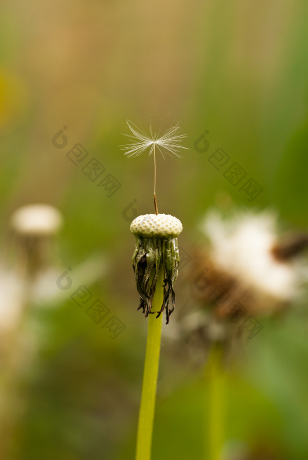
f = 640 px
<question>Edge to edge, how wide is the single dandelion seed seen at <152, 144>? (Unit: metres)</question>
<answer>Probably around 0.012 m.</answer>
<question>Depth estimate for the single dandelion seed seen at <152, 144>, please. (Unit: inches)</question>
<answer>The camera is 4.4 in from the single dandelion seed seen at <152, 144>.</answer>
